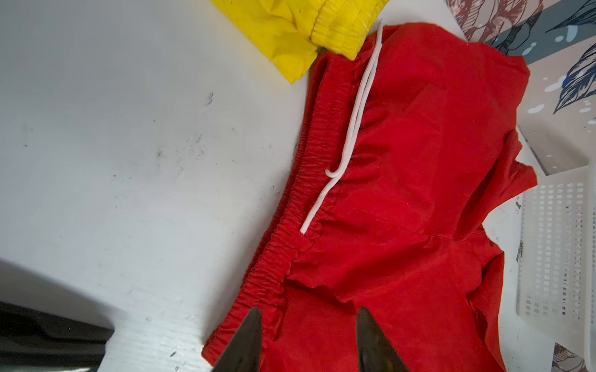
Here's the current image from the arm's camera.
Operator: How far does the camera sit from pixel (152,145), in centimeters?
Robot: 18.7
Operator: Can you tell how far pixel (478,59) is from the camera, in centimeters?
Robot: 35.9
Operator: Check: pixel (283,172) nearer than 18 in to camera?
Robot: yes
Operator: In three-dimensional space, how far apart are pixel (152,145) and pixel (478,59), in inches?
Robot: 18.2
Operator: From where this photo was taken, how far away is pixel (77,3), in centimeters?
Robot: 16.8
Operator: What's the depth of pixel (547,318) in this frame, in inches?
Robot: 16.5
